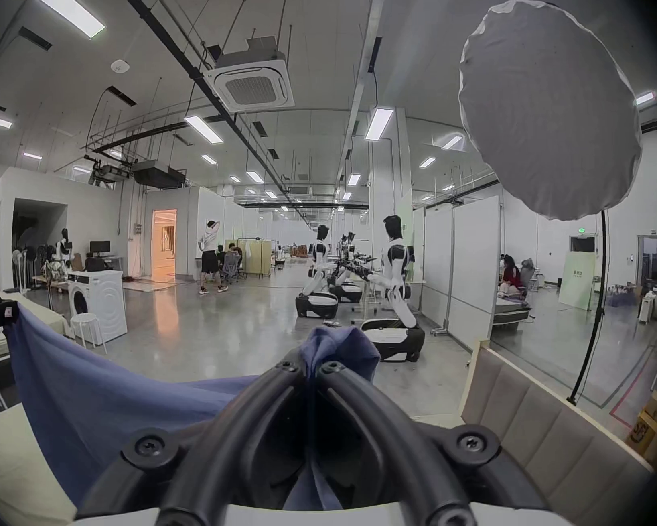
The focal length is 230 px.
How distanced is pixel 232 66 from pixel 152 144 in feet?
20.806

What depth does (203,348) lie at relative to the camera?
233.0cm

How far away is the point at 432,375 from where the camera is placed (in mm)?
1951

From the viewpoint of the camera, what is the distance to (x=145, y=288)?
15.731ft

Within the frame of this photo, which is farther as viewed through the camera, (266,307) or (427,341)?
(266,307)

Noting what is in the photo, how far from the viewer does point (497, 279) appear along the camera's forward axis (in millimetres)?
1987

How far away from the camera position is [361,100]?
5184 mm

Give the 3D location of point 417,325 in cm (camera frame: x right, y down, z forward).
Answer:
(103.7, 72.0, 246.7)

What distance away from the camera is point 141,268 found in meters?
6.121

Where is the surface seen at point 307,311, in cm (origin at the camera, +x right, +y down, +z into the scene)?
(-34.9, 82.0, 378.9)

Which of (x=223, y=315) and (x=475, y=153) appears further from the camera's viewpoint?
(x=475, y=153)

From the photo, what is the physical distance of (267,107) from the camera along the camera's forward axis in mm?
2795

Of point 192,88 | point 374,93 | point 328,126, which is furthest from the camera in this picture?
point 328,126

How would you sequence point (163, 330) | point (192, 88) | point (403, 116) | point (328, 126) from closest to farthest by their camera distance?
point (163, 330) → point (192, 88) → point (403, 116) → point (328, 126)

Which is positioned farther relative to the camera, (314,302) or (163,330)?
(314,302)

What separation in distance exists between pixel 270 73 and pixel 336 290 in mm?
4025

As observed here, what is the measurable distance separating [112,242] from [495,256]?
9323 mm

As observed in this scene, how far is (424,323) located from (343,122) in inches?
240.53

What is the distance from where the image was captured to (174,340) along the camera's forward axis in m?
2.366

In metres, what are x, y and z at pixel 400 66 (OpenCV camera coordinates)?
(1.662, -4.192, 3.558)

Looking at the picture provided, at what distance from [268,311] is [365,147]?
19.158ft

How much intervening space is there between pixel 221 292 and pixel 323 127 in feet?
19.475

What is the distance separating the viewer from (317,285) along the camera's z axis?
3.914m
